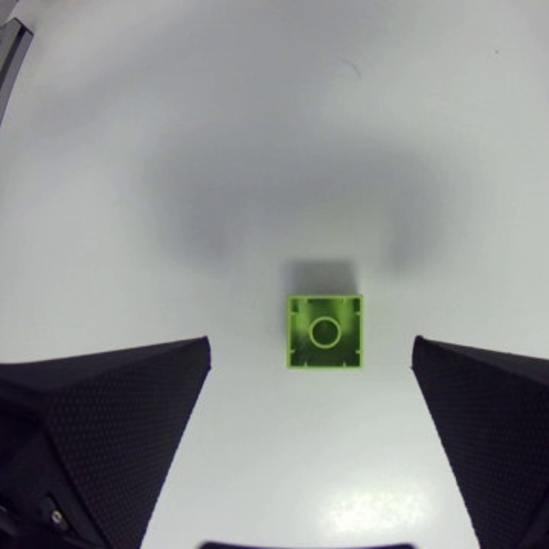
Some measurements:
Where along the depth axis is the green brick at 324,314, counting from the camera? 15.1 cm, roughly.
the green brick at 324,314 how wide My estimate is 3.1 cm.
